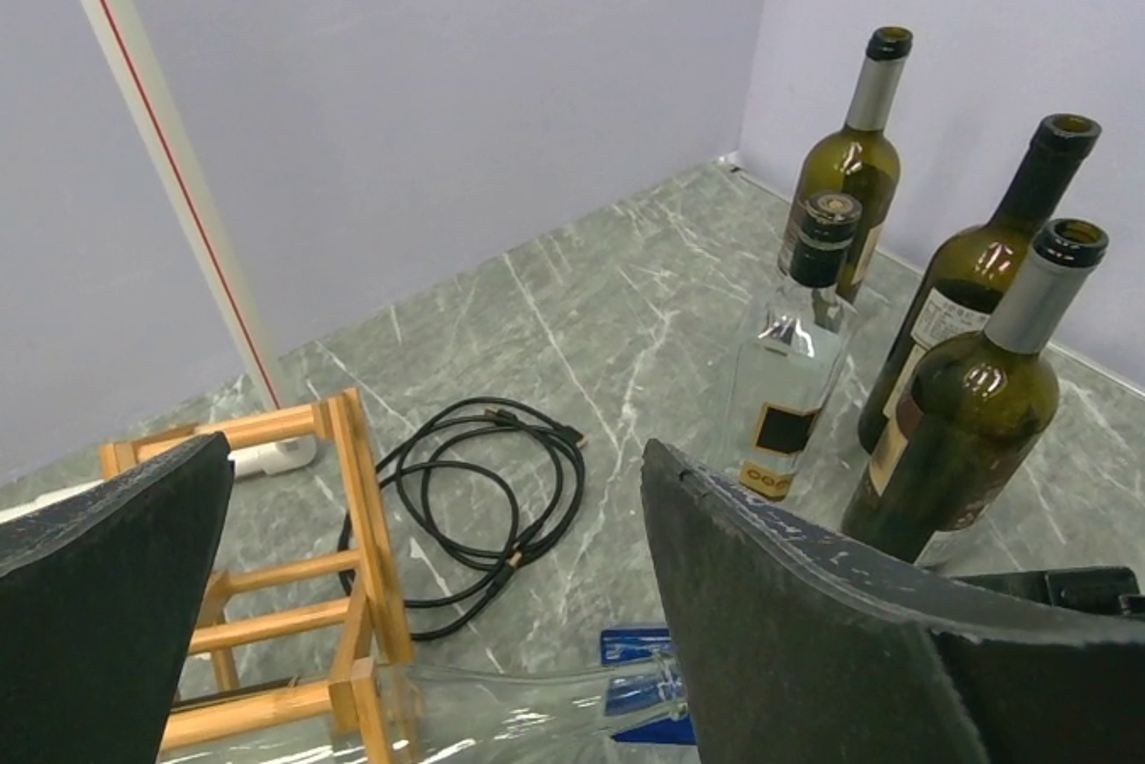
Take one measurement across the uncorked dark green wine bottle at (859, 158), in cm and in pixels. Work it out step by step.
True size ≈ 6.7 cm
Edge pixels: (817, 144), (898, 172)
Size in pixels = √((898 − 817)² + (172 − 144)²) = 86 px
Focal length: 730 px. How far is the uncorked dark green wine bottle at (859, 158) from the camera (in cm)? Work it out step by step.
Distance from the camera = focal length × true size ÷ size in pixels = 730 × 6.7 ÷ 86 = 56.9 cm
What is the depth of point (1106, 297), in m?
0.674
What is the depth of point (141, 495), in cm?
10.9
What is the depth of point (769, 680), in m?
0.089
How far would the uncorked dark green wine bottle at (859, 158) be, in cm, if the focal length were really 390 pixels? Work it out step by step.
Distance from the camera = focal length × true size ÷ size in pixels = 390 × 6.7 ÷ 86 = 30.4 cm
